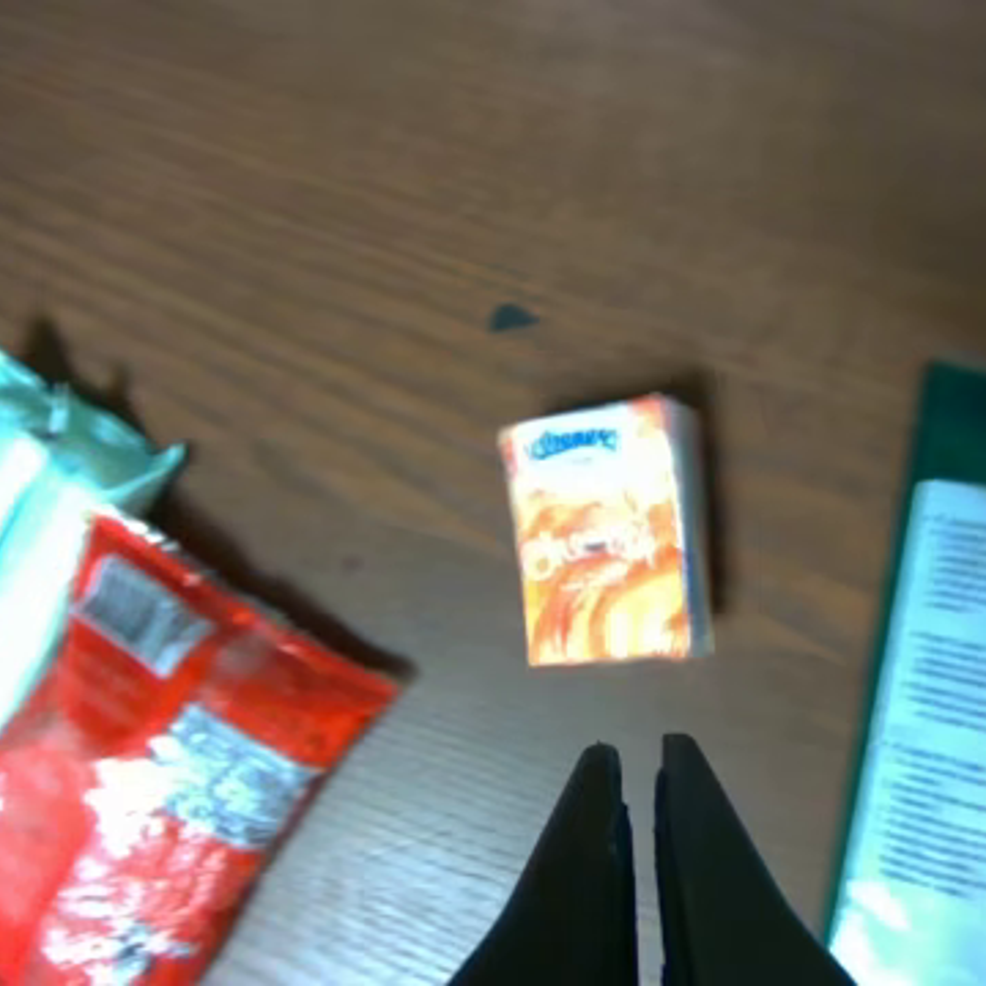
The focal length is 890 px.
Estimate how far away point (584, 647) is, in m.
0.261
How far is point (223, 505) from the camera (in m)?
0.303
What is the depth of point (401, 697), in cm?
28.9
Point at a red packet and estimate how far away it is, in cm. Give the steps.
Pixel: (69, 875)
Edges: (5, 729), (251, 883)
Apparent size = √((251 - 5)² + (883 - 729)²) = 290 px
Real size ≈ 8.8 cm
Distance from the camera = focal length · real size / apparent size = 890 · 8.8 / 290 = 27.0 cm
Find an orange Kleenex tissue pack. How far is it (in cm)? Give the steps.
Pixel: (601, 461)
Edges: (594, 408), (629, 658)
Apparent size = √((629 - 594)² + (658 - 408)²) = 252 px
Real size ≈ 7.3 cm
Distance from the camera = focal length · real size / apparent size = 890 · 7.3 / 252 = 25.8 cm
